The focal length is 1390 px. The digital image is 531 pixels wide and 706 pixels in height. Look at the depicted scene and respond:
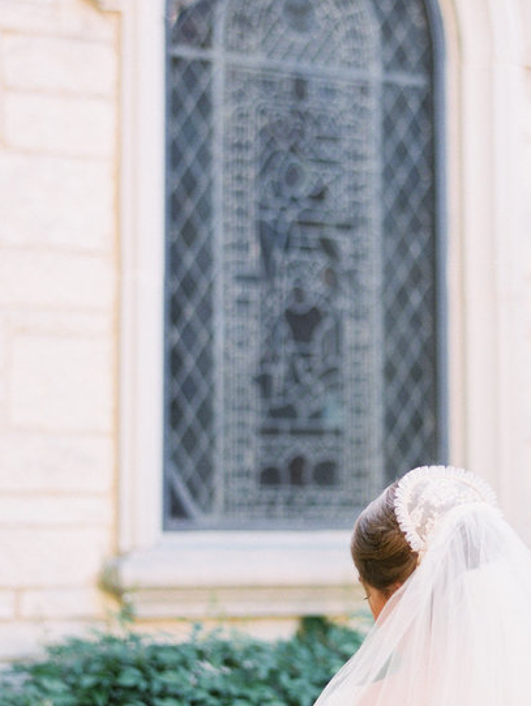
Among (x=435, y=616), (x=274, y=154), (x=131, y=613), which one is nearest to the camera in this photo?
(x=435, y=616)

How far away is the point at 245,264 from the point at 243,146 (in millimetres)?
496

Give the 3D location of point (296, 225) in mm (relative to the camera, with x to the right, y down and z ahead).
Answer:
(133, -538, 5880)

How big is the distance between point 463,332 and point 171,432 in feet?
4.30

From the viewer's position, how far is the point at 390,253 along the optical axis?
6.02m

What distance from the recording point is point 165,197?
18.4ft

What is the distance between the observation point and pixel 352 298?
5.93m

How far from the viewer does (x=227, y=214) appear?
227 inches

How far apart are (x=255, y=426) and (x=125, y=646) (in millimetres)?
1248

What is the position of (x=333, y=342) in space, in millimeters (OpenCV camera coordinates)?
(287, -44, 5873)

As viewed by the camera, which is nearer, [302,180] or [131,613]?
[131,613]

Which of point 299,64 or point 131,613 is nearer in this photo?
point 131,613

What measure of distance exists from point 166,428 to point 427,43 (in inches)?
82.7

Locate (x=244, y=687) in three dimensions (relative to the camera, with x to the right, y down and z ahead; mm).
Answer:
(-70, 1124, 4658)

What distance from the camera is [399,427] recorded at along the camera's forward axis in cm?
593

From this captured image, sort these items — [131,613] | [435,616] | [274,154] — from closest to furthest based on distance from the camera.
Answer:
[435,616], [131,613], [274,154]

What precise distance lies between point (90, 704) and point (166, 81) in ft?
8.37

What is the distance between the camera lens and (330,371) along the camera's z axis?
586 cm

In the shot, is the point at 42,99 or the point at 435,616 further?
the point at 42,99

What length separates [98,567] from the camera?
5106 mm

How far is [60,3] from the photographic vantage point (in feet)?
17.3

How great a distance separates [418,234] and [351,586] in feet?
5.31

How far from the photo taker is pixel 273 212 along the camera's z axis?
5.86 m
